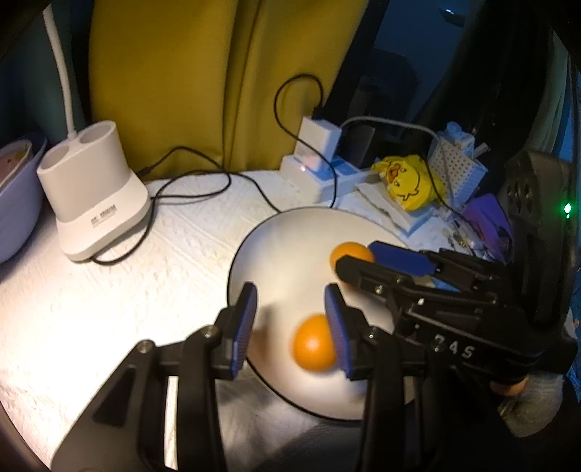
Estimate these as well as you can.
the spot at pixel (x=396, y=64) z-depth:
30.5 cm.
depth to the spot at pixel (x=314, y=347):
10.7 cm.
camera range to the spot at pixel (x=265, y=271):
16.1 cm.
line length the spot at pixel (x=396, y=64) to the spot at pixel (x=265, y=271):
45.4 cm.
